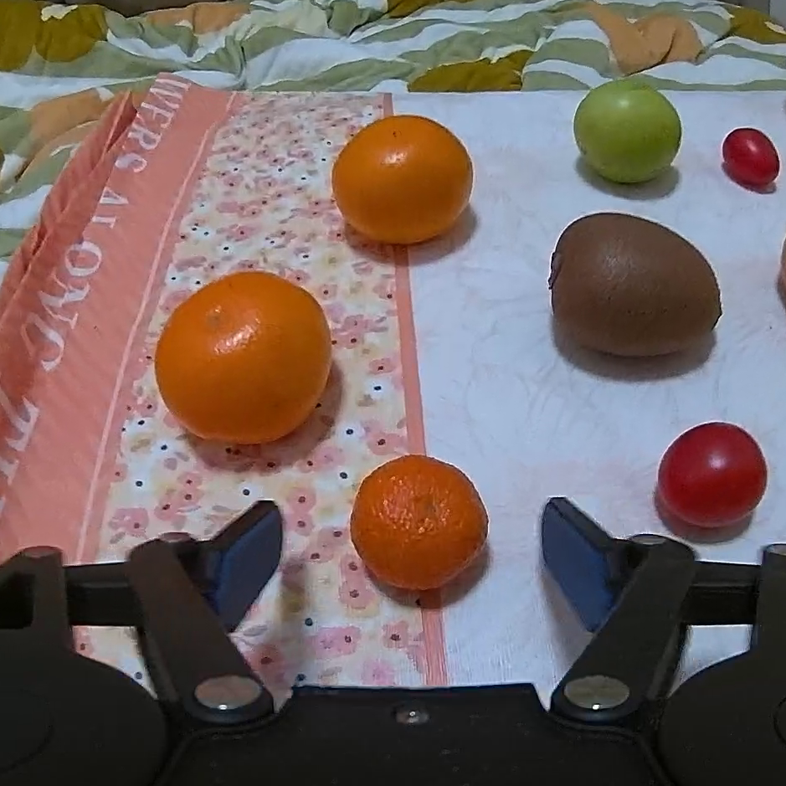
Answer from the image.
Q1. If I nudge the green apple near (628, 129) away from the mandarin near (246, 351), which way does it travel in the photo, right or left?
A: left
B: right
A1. B

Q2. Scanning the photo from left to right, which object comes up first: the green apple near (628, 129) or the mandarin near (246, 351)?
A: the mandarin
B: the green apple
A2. A

